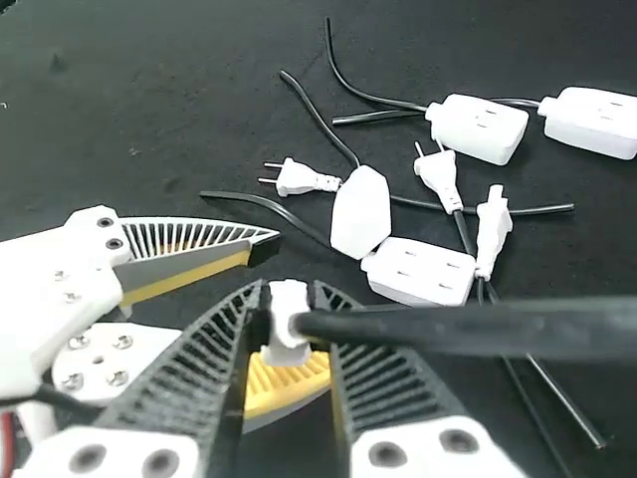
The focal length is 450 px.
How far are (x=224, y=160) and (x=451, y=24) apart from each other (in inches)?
7.76

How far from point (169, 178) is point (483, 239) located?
0.214 metres

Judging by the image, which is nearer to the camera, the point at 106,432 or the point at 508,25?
the point at 106,432

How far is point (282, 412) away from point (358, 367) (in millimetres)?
53

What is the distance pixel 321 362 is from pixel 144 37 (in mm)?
389

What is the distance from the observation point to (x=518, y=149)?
27.2cm

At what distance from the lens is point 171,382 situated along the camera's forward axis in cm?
9.0

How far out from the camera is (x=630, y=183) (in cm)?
24.6

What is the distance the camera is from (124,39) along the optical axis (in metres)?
0.428

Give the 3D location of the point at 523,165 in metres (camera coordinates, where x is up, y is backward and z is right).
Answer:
(0.039, -0.266, 0.123)

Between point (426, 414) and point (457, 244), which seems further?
point (457, 244)

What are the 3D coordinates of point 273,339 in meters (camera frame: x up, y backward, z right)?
(-0.028, -0.119, -0.010)

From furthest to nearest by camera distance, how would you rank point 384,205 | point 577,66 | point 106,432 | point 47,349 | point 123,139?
point 123,139, point 577,66, point 384,205, point 47,349, point 106,432

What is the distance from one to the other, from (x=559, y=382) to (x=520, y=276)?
0.176 ft

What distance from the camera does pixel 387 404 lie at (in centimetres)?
8.6

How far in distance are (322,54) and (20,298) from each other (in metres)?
0.286

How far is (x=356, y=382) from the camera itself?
0.300 feet

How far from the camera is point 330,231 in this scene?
0.892 feet

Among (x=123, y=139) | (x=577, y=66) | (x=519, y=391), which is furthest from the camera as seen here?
(x=123, y=139)

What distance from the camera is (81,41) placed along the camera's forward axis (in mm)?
444

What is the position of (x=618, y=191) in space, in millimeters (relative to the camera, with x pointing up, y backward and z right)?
(22, -245, 165)

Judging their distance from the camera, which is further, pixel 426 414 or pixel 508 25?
pixel 508 25

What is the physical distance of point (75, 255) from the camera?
0.499 feet
